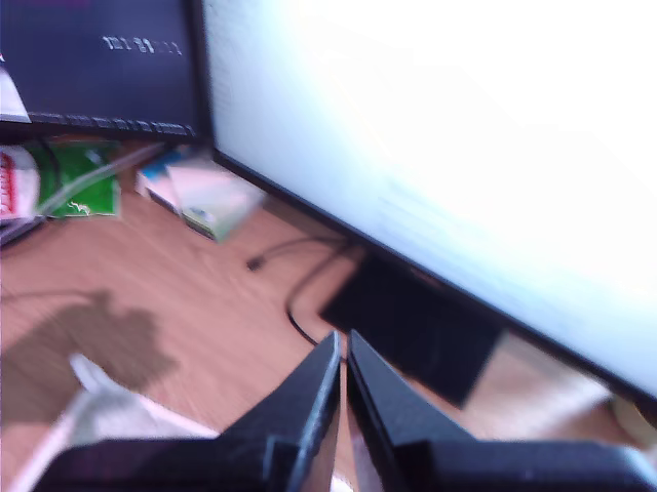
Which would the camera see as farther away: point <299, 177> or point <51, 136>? point <51, 136>
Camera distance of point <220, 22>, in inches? 15.3
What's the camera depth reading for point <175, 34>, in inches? 16.4
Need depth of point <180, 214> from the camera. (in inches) 22.8
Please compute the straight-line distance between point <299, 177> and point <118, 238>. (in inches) 10.4
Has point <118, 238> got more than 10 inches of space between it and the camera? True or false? True.
